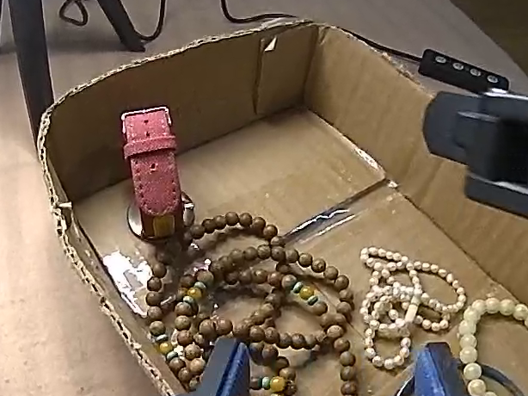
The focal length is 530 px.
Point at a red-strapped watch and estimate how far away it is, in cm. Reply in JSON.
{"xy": [147, 133], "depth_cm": 20.3}
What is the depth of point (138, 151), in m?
0.199
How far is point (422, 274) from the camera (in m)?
0.260
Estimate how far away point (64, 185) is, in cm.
23.1
